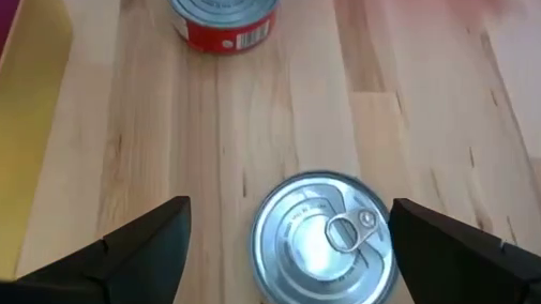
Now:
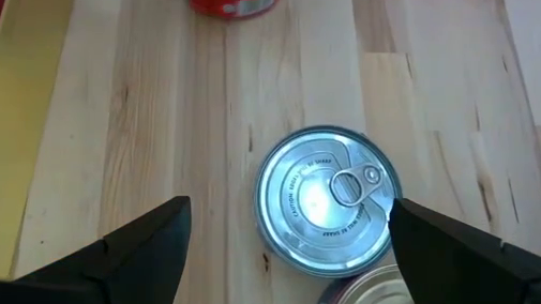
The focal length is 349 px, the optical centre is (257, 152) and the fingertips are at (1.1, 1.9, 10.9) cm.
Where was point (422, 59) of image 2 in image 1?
[412, 97]
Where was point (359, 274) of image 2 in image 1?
out of view
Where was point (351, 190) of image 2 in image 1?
[347, 235]
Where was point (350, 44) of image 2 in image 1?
[340, 83]
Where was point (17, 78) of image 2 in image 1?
[11, 133]
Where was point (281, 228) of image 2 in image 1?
[277, 277]
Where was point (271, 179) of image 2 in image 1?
[266, 226]
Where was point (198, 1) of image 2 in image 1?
[195, 40]
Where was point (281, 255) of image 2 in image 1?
out of view
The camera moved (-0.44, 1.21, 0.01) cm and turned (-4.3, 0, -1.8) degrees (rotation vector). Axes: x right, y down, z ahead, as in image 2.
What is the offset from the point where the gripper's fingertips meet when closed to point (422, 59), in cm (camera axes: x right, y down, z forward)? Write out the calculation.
Match in image 1: (412, 97)
Lens distortion: small
With the camera's turn undone = (412, 97) rotated by (4.3, 0, 1.8) degrees = (416, 75)
Disparity in y = 75 - 59 = 16 px
Pixels from centre = 75 - 152 = -77 px
Depth = (focal length * move down - pixels from centre * move ahead) / disparity = (349 * 1.21 - (-77) * 0.01) / 16 = (422.29 - (-0.77)) / 16 = 423.06 / 16 = 26.4 cm
Right of the camera = (x - centre x) * depth / focal length = (422 - 257) * 26.4 / 349 = 12.5 cm
Down from the camera = (y - centre y) * depth / focal length = (59 - 152) * 26.4 / 349 = -7.0 cm
From the fingertips = (right, down, depth) - fingertips = (12.5, -7.0, 26.4) - (1.1, 1.9, 10.9) = (11.4, -8.9, 15.5) cm
If I closed now, would that point be between the fingertips? no
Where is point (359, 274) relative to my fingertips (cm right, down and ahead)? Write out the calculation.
Match in image 1: out of view, so can't triangulate
Estimated depth: about 18.6 cm
Right of the camera = (x - centre x) * depth / focal length = (359 - 257) * 18.6 / 349 = 5.4 cm
Down from the camera = (y - centre y) * depth / focal length = (274 - 152) * 18.6 / 349 = 6.5 cm
From the fingertips = (right, down, depth) - fingertips = (5.4, 6.5, 18.6) - (1.1, 1.9, 10.9) = (4.3, 4.6, 7.7) cm
If I closed now, would that point be between the fingertips? no
